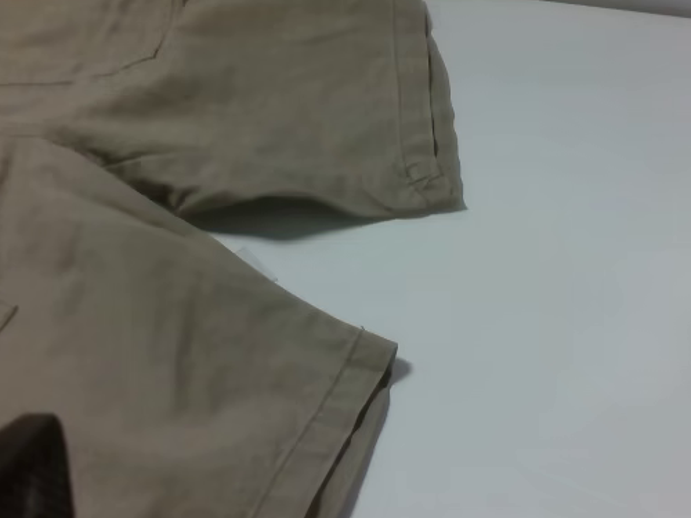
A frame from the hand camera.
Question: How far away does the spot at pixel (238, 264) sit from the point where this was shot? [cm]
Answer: 44.9 centimetres

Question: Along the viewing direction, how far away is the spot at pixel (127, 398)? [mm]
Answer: 402 millimetres

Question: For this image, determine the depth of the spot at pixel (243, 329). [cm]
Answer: 42.7 centimetres

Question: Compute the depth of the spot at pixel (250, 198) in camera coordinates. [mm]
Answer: 459 millimetres

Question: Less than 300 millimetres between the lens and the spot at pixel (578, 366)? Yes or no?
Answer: no

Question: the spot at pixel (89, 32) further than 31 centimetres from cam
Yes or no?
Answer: yes

